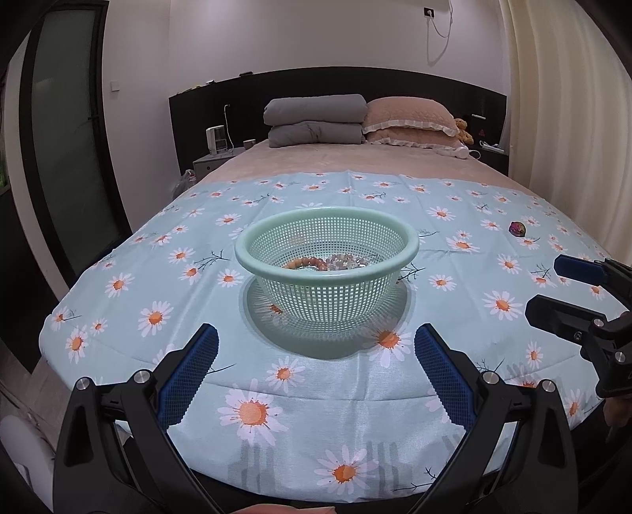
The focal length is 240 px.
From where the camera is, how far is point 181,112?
1.651 metres

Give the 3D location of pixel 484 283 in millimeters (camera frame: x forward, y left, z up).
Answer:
(299, -252, -39)

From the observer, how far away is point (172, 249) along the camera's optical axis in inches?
16.01

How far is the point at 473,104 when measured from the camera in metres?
1.401

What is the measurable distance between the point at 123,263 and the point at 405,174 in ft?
2.745

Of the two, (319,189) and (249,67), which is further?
(249,67)

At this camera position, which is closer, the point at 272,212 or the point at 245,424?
the point at 245,424

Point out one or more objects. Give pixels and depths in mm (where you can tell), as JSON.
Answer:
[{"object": "pale green mesh basket", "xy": [253, 253]}, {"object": "daisy-print cloth", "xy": [336, 427], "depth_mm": 176}, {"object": "small appliance", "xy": [216, 139], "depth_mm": 1552}, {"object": "teddy bear", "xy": [462, 127], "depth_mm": 1468}, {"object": "small iridescent trinket", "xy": [516, 228], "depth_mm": 407}]

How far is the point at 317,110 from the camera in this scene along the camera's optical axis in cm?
127.2

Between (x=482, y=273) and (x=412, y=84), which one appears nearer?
(x=482, y=273)

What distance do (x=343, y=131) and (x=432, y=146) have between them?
584 mm

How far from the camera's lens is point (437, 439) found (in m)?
0.152

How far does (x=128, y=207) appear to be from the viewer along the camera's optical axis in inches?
54.25

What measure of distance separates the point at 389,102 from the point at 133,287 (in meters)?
1.668

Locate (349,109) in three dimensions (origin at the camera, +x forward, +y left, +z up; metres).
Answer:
(1.269, -0.203, 0.891)

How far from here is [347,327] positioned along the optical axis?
250 mm

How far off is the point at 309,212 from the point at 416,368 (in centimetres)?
25.6

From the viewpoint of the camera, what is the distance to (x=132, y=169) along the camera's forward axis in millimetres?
1360
